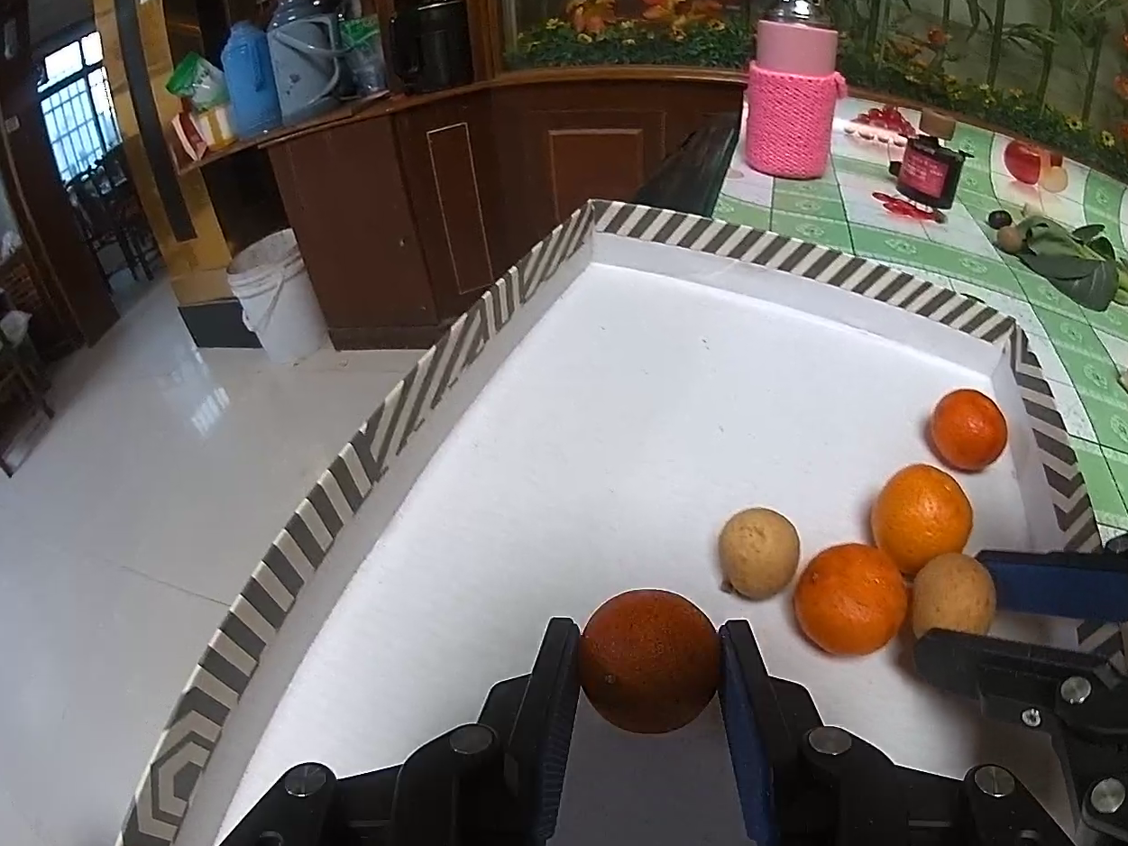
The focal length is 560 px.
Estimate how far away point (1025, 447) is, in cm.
19.5
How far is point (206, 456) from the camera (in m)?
1.25
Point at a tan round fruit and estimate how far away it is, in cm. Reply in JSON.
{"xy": [953, 595], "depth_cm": 12.6}
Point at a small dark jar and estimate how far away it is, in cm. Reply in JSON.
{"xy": [929, 171], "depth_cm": 38.3}
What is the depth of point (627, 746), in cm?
12.9
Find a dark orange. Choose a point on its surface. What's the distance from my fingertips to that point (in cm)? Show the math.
Where the fingertips would meet: pixel (644, 650), depth ≈ 13.1 cm
Dark orange: pixel (649, 661), depth ≈ 10.5 cm
Ahead = object depth - fingertip depth = 10.5 - 13.1 = -2.6 cm
Right of the fingertips ≈ 0.1 cm
Down from the fingertips ≈ -0.5 cm
Straight-line distance = sqrt(ahead^2 + right^2 + down^2) = sqrt((-2.6)^2 + 0.1^2 + (-0.5)^2) = 2.6 cm
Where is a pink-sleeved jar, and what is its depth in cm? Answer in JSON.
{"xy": [791, 97], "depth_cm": 35.3}
